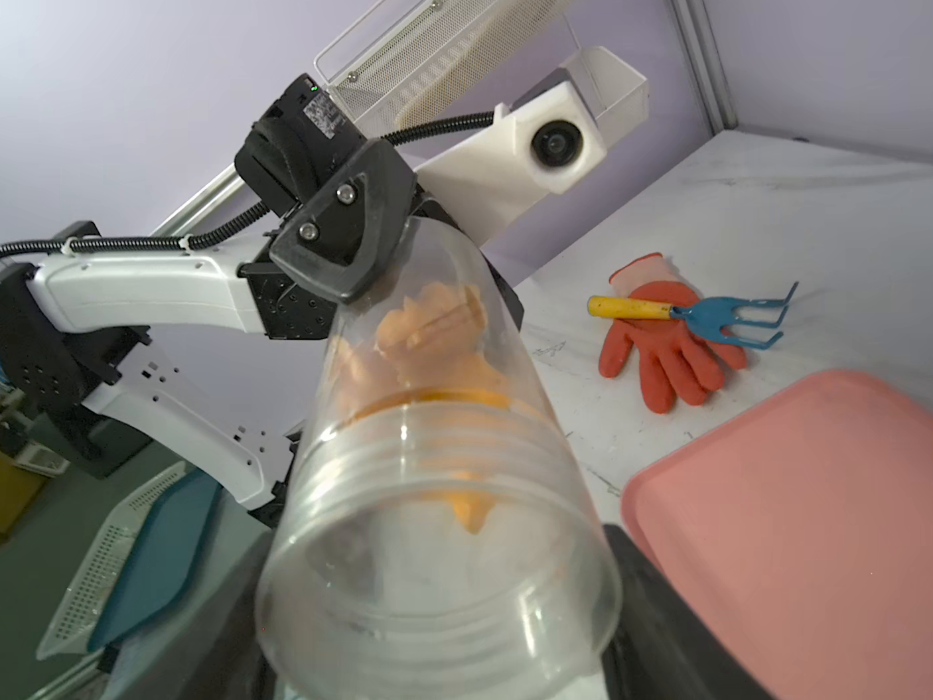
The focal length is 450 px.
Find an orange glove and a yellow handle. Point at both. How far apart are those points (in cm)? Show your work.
Orange glove: at (679, 371), depth ≈ 44.0 cm
Yellow handle: at (604, 305), depth ≈ 55.3 cm
Difference across the image ≈ 6.7 cm
Depth difference = 55.3 - 44.0 = 11.3 cm
Total distance = √(difference across the image² + depth difference²) = √(6.7² + 11.3²) = 13.1 cm
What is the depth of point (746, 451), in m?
0.371
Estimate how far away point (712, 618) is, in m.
0.312
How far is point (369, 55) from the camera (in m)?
0.601
